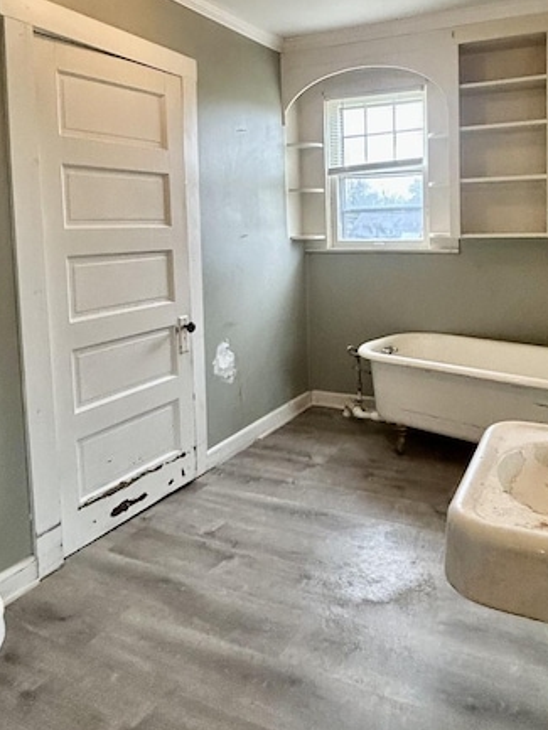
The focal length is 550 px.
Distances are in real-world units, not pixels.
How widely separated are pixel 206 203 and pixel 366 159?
51.2 inches

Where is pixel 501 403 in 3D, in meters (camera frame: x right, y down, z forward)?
(1.19, 0.17, 2.85)

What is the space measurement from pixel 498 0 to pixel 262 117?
1578 millimetres

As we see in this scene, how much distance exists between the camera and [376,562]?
237 cm

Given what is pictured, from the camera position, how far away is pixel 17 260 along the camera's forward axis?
2.13m

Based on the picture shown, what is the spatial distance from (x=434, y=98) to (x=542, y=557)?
3.11 metres

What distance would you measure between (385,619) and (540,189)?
2.57 metres

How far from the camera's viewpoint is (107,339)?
2.56 m

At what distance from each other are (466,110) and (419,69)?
0.41 meters

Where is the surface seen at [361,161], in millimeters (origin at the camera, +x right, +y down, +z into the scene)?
(620, -1448, 3638)

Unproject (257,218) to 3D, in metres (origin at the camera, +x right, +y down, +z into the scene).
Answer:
(-0.10, -0.96, 3.44)

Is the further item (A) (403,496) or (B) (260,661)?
(A) (403,496)

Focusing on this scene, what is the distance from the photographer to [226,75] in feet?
9.90

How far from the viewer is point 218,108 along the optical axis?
9.82ft

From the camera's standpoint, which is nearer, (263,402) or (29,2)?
(29,2)

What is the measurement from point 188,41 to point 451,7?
5.10ft

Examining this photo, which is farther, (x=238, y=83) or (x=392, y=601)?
(x=238, y=83)

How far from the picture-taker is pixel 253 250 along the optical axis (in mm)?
3452

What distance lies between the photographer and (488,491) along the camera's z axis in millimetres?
1102

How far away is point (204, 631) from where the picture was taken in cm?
209

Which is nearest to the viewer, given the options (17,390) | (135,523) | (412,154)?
(17,390)

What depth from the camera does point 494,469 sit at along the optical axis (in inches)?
47.6

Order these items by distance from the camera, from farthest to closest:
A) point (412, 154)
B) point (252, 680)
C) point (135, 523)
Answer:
point (412, 154), point (135, 523), point (252, 680)
